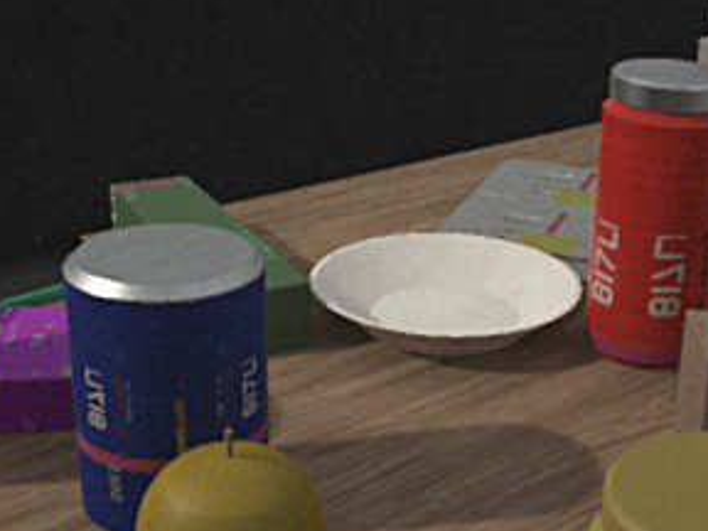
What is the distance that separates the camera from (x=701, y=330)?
0.513 meters

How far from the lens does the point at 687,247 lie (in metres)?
0.628

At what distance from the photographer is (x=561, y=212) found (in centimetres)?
84.3

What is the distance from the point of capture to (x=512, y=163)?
37.18 inches
